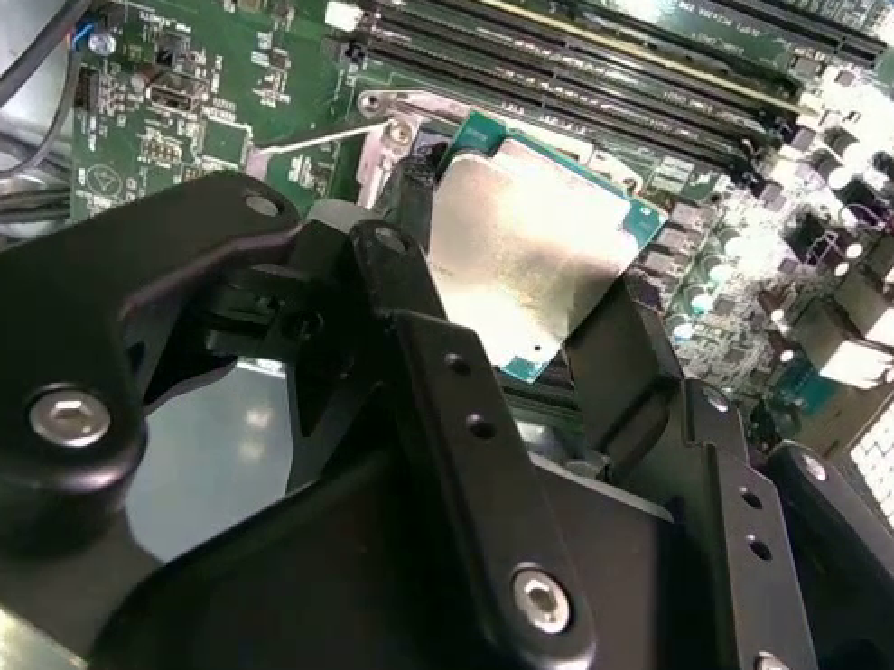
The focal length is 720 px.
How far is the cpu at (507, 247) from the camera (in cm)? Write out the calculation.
Actual span ≈ 4.2 cm
Opposite edges: (432, 204), (598, 300)
Span in the image = √((598 - 432)² + (300 - 204)²) = 192 px
Depth = focal length · actual span / span in the image = 720 · 4.2 / 192 = 15.8 cm
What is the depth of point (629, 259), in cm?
15.0
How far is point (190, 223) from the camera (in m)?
0.095
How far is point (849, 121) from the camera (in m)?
0.241
